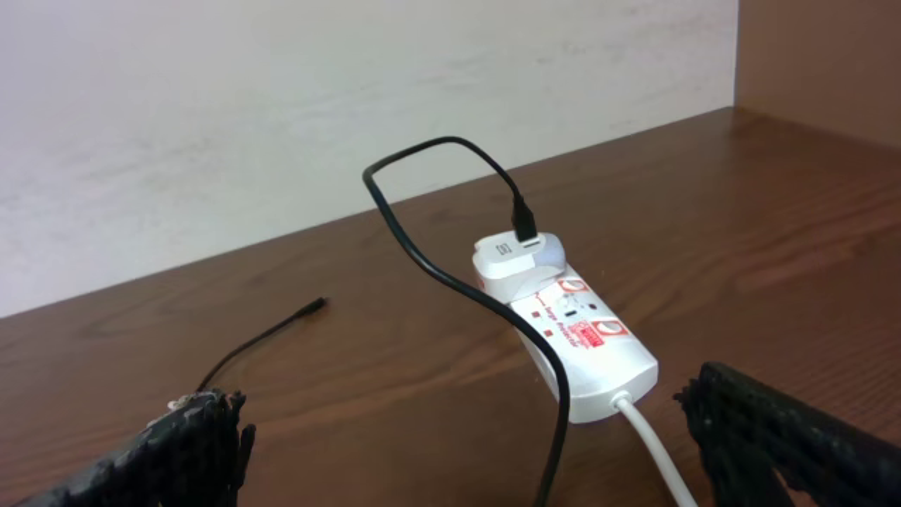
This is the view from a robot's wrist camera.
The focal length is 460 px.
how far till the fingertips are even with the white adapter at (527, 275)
Looks like 23.5 centimetres.
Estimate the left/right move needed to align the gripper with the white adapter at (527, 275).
I'd say 5.9 centimetres right.
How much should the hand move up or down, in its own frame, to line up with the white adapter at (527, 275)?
Move 8.8 centimetres down.
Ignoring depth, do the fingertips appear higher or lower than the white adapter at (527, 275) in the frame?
In the frame, the fingertips appear lower than the white adapter at (527, 275).
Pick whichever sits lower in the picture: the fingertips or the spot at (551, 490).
The spot at (551, 490) is lower in the picture.
